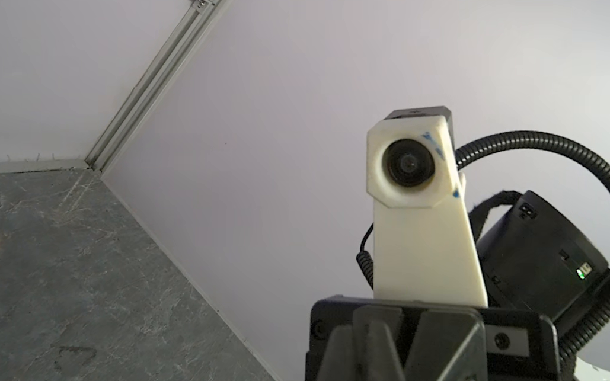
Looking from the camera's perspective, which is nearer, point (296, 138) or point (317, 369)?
point (317, 369)

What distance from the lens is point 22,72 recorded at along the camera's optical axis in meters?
0.606

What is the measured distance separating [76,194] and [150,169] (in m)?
0.129

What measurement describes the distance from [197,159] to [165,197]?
94 mm

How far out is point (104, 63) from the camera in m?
0.702

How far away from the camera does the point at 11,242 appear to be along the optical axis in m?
0.587

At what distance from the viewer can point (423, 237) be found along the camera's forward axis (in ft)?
0.534

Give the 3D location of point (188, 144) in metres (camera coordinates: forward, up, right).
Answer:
(0.789, 0.087, -0.218)

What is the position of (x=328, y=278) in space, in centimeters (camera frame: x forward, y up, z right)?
(72.9, -13.8, 4.7)

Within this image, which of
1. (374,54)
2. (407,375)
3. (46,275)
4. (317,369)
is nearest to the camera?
(407,375)

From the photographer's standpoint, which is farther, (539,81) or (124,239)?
(124,239)

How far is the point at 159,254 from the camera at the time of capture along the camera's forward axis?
754 millimetres

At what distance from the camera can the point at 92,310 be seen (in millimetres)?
591

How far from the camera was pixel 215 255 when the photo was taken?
78.9 centimetres

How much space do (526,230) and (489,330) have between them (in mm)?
83

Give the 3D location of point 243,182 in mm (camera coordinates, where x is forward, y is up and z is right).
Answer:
(762, 18, -109)

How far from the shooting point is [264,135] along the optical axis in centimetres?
74.3

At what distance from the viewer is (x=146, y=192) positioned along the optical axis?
2.672 feet

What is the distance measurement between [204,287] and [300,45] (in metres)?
0.438

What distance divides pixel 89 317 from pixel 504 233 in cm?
53.8

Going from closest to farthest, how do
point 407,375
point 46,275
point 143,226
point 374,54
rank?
point 407,375, point 46,275, point 374,54, point 143,226

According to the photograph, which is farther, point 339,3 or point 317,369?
point 339,3

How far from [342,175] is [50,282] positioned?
0.433 meters
